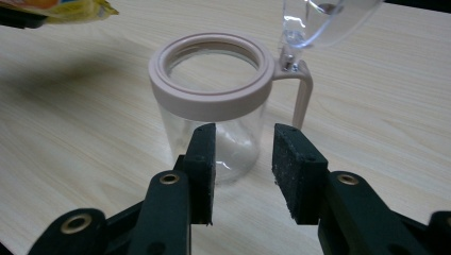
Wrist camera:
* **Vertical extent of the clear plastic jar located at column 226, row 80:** 9.4 centimetres
